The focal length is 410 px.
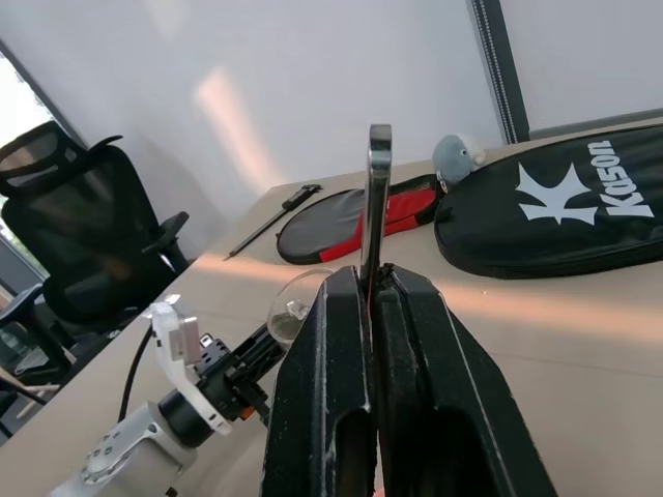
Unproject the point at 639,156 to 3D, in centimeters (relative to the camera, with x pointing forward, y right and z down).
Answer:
(41.7, 32.4, -9.4)

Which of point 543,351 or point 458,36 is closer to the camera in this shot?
point 543,351

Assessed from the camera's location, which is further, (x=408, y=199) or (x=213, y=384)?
(x=408, y=199)

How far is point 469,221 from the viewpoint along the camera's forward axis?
1.533 feet

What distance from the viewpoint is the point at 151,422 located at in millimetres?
296

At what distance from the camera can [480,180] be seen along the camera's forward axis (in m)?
0.526

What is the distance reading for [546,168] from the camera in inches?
18.90

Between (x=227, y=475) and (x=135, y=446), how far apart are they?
0.381ft

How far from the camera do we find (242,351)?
0.336m

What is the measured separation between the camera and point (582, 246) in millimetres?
363

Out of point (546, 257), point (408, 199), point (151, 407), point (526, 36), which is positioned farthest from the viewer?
point (526, 36)

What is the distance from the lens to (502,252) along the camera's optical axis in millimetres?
407

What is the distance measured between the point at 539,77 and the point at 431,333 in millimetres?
806

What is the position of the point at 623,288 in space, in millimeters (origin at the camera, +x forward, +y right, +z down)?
(339, 250, 35)

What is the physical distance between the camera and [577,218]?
0.385 m

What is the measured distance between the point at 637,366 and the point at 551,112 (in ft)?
1.927

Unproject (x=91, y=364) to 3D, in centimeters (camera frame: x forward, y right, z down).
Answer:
(68.5, -40.5, 20.2)

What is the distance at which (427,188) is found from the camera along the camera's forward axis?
0.576m

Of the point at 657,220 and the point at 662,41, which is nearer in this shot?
the point at 657,220

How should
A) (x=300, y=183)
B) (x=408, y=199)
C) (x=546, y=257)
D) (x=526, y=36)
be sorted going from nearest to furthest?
(x=546, y=257) < (x=408, y=199) < (x=526, y=36) < (x=300, y=183)

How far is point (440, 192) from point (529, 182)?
0.119 meters

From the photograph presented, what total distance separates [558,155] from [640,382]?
30.1 centimetres

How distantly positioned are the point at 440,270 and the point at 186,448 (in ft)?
1.024
